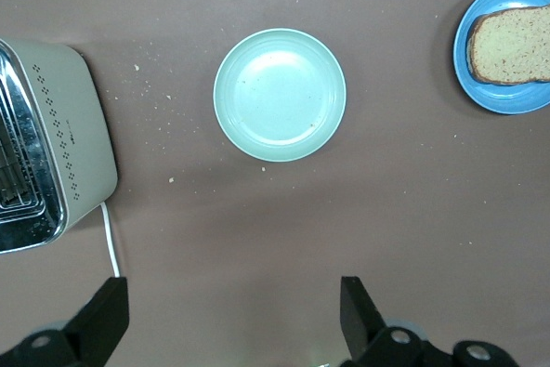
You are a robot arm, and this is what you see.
up or down, end-effector frame, gripper line to the plate located at <279, 84>, how far
Answer:
The vertical component of the plate located at <279, 84>'s offset from the gripper axis, in the wrist image, is 12.6 cm up.
How far does the hand have to reach forward to get level with the plate located at <279, 84>?
Answer:
Along the gripper's pointing direction, the plate located at <279, 84> lies ahead of the fingertips by 40.1 cm.
Determine how far the end effector tips are from the toaster.
Answer:
The toaster lies roughly 33.5 cm from the fingertips.
how far left or right do the fingers have to go to be in line with the plate located at <279, 84>
Answer:
The left/right displacement of the plate located at <279, 84> relative to the tool tip is 4.1 cm right.
